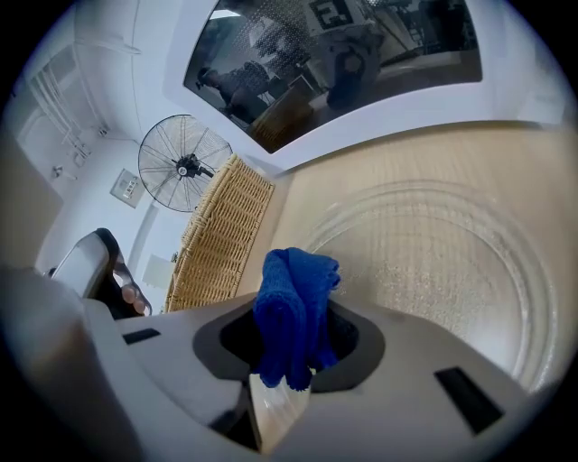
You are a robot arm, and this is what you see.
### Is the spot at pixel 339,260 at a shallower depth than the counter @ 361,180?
yes

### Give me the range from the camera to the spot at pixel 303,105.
11.7 centimetres

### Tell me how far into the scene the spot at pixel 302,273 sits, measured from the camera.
9.7 centimetres

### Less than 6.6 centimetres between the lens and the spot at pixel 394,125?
no

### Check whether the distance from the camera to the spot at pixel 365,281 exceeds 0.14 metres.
no

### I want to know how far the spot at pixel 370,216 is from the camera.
11.1 centimetres

